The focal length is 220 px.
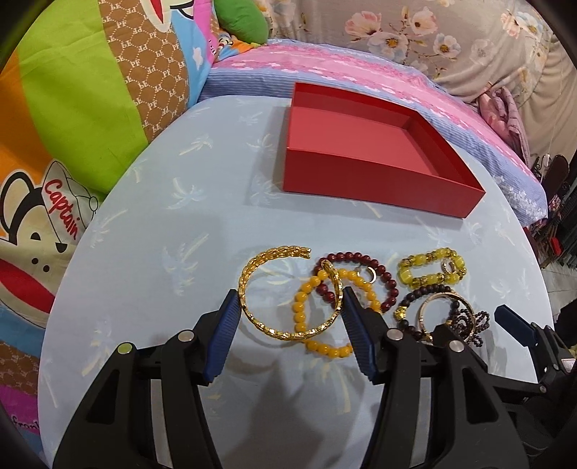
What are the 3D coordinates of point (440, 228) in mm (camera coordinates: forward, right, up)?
(208, 171, 6)

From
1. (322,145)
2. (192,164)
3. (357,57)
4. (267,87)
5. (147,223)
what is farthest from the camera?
(357,57)

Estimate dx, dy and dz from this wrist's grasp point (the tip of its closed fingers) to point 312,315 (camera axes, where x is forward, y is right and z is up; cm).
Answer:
(1.5, 1.7, -2.1)

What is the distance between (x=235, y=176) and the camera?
0.221 metres

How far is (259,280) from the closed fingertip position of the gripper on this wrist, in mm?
34

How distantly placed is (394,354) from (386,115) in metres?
0.412

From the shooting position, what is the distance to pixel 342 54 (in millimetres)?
739

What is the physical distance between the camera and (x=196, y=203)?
194 mm

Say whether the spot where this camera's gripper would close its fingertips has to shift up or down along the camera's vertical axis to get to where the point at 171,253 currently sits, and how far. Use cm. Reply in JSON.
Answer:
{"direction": "up", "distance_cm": 1.9}

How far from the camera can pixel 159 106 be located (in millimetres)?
255

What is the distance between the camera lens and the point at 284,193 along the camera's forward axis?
0.696 ft

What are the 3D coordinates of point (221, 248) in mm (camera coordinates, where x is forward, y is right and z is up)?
(169, -53, -11)

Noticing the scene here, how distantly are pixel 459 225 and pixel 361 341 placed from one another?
236mm

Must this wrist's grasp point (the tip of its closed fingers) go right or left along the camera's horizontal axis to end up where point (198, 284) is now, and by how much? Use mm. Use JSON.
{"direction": "left", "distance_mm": 65}

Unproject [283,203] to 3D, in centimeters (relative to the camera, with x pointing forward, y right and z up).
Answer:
(20.5, -0.4, 2.9)

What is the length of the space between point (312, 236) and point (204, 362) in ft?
0.454

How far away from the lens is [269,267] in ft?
0.540

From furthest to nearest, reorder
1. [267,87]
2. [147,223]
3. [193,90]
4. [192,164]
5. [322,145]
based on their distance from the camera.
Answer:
[267,87], [193,90], [322,145], [192,164], [147,223]

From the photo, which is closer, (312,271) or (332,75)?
(312,271)

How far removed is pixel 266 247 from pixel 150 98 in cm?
28.5

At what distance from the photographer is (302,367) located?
12.3 cm

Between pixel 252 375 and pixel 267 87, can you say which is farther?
pixel 267 87

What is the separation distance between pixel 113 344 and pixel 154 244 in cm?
9.2

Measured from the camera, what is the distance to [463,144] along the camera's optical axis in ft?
1.328

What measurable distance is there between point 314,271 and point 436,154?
0.296 m

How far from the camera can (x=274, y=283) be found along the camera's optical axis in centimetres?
15.7

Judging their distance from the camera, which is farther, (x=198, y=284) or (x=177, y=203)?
(x=177, y=203)
